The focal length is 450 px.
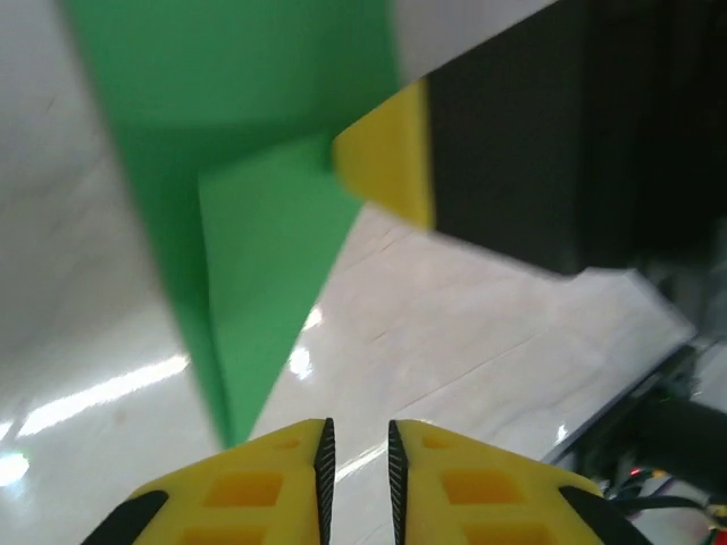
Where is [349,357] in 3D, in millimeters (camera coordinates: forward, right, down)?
(170, -3, 32)

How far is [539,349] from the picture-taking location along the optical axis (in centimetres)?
25.3

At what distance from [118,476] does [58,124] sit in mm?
96

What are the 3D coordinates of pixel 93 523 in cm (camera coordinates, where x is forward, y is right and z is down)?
(12.5, -7.5, 7.1)

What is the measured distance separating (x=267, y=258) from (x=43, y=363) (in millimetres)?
65

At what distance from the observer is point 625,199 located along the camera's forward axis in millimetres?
96

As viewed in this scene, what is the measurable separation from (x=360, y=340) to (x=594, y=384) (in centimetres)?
22.1

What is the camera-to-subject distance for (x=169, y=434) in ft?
0.44

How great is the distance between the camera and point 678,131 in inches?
3.39

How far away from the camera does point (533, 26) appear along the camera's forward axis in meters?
0.09

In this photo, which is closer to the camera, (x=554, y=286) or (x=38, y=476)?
(x=38, y=476)

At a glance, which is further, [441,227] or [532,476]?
[441,227]

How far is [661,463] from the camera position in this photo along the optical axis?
33.1cm

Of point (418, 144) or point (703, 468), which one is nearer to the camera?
point (418, 144)

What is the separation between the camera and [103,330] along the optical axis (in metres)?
0.12

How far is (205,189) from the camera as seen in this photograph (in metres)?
0.12

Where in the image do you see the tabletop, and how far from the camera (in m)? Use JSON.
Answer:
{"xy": [103, 392], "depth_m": 0.120}

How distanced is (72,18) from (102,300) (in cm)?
6.7
